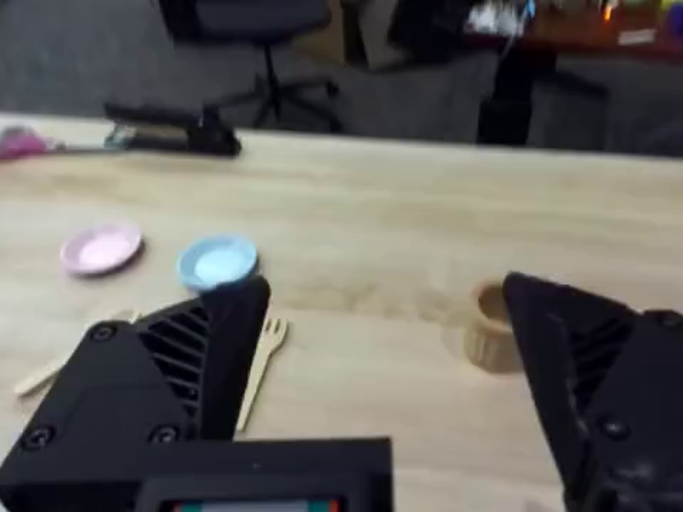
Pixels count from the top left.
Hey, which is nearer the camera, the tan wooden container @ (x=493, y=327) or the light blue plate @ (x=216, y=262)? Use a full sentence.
From the camera's viewpoint, the closer of the tan wooden container @ (x=493, y=327) and the light blue plate @ (x=216, y=262) is the tan wooden container.

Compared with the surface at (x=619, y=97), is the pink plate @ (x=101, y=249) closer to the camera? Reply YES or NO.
YES

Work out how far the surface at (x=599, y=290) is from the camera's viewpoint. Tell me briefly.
The scene depth at the surface at (x=599, y=290) is 19.2 in.

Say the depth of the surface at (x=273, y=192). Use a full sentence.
Seen from the camera, the surface at (x=273, y=192) lies at a depth of 25.0 in.

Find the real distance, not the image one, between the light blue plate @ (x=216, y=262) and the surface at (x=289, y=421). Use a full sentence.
Measured in 3D, the distance from the light blue plate @ (x=216, y=262) to the surface at (x=289, y=421) is 7.9 in.

